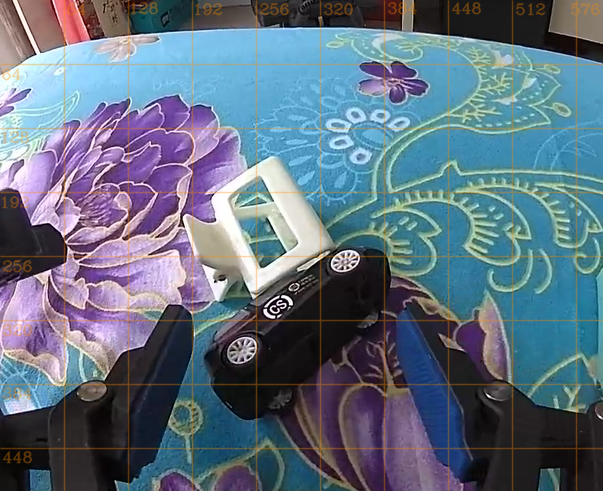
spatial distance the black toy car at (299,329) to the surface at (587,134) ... 20.4 centimeters
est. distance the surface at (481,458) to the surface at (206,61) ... 30.0 centimeters
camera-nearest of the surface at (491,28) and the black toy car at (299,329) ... The black toy car at (299,329)
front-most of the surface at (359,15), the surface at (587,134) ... The surface at (587,134)
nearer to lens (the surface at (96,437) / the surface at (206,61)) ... The surface at (96,437)
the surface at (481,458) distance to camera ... 6.4 centimeters
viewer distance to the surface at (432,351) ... 9.5 centimeters
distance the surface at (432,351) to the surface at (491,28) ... 118.0 centimeters
